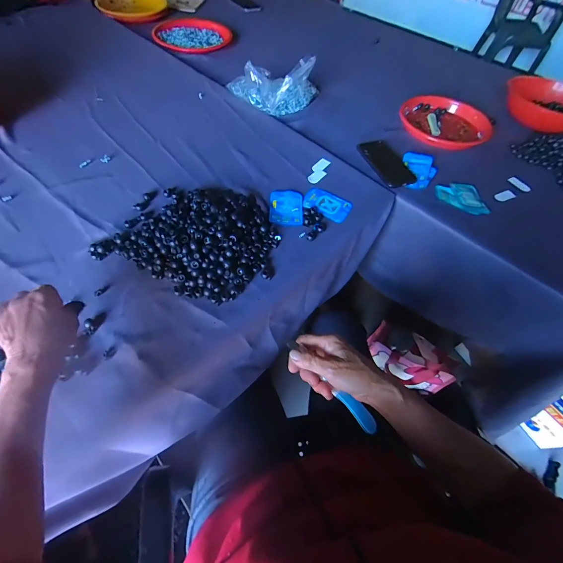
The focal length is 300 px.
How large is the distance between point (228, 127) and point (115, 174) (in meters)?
0.28

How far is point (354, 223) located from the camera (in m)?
0.60

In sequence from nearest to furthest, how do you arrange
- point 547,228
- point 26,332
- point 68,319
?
point 26,332
point 68,319
point 547,228

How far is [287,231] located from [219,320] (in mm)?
214

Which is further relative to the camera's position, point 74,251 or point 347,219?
point 347,219

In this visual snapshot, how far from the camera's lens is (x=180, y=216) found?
1.722 ft

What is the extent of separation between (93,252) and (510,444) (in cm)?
119.3

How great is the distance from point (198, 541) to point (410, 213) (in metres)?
0.67

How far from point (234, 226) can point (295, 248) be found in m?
0.12

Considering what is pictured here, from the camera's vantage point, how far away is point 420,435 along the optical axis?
33.7cm

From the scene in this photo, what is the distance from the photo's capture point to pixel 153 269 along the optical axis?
0.48 metres

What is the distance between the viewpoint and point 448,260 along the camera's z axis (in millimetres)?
630

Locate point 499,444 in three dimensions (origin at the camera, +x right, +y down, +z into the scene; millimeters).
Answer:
(646, 482, 881)

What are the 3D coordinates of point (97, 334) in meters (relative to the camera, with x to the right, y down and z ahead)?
(-0.267, 0.077, 0.430)

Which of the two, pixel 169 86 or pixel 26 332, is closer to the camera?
pixel 26 332

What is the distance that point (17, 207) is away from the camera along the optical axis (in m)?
0.55

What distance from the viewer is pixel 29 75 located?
803 millimetres

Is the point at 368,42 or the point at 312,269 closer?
the point at 312,269

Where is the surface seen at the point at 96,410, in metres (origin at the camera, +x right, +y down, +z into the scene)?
(-0.240, 0.168, 0.385)

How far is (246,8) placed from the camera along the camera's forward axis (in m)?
1.29

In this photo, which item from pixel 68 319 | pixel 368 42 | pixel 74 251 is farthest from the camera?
pixel 368 42

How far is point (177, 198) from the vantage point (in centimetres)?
58.4

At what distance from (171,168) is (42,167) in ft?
0.85
